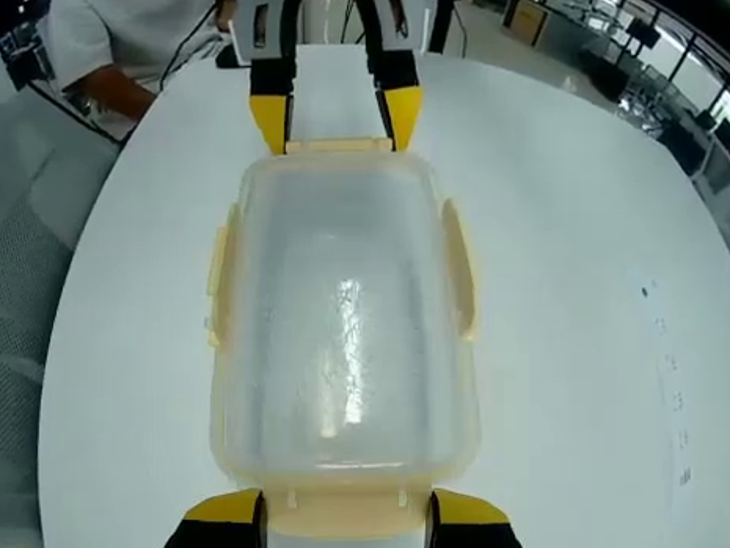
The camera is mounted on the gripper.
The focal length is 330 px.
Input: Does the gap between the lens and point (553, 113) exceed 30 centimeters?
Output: yes
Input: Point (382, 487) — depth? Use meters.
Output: about 0.097 meters
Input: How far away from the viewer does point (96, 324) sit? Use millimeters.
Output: about 195 millimeters
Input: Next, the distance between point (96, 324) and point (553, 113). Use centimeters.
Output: about 66.3 centimeters
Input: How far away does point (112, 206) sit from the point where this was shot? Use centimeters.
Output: about 25.7 centimeters
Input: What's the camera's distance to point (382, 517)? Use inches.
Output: about 3.7 inches
